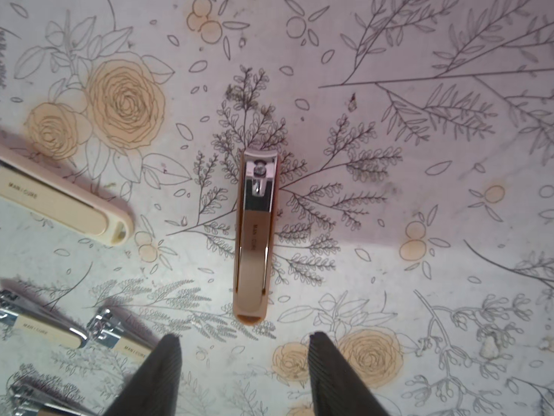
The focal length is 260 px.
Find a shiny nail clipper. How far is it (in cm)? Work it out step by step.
Location: (258, 182)
Endpoints: (236, 236), (272, 238)
Span in pixels = sqrt((272 - 236)**2 + (238 - 236)**2) = 36 px
True span ~ 1.7 cm
Distance from the camera = focal length * true span / span in pixels = 260 * 1.7 / 36 = 12.3 cm
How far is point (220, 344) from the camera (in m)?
0.154
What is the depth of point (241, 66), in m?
0.118
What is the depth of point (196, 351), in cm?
15.6
